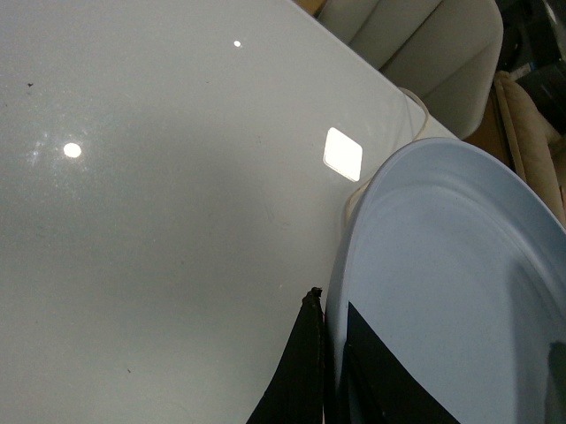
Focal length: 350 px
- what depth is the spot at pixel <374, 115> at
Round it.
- It's about 0.61 m away.
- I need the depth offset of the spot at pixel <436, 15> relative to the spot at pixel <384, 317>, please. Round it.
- It's 0.62 m farther away.
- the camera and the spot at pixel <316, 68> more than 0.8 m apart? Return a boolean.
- False
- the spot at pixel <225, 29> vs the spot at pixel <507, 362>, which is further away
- The spot at pixel <225, 29> is the farther one.
